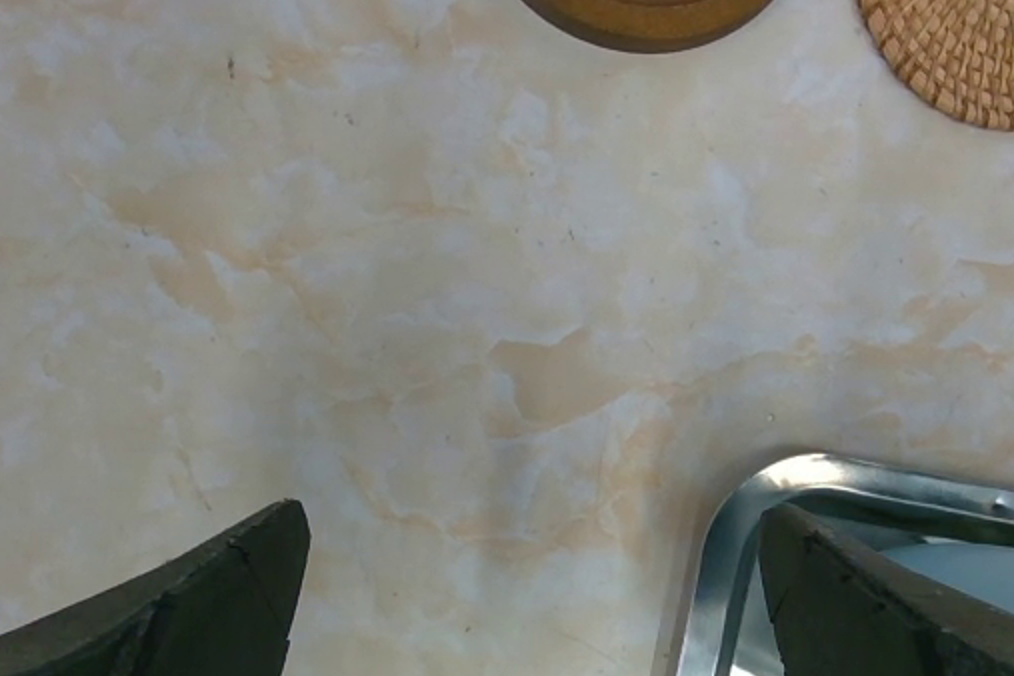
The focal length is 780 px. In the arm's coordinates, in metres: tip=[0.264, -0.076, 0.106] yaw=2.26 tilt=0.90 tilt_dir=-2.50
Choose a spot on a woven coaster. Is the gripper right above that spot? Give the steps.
Woven coaster: pixel (1009, 35)
Spot straight below the gripper: (517, 495)
Error right in the picture: about 0.151 m
Error up in the picture: about 0.142 m
Picture right, in the arm's axes = (cos(yaw), sin(yaw)) = (cos(2.26), sin(2.26)) = (-0.636, 0.772)
Picture up, in the arm's axes = (-sin(yaw), cos(yaw)) = (-0.772, -0.636)
Move = error right * picture right + error up * picture up = 0.151 * (-0.636, 0.772) + 0.142 * (-0.772, -0.636) = (-0.206, 0.026) m
Target = tip + move = (0.264, -0.076) + (-0.206, 0.026) = (0.058, -0.050) m
Length of the move = sqrt((-0.206)^2 + 0.026^2) = 0.208 m
Lined up (within 0.02 m)? 0.208 >= 0.02, so no
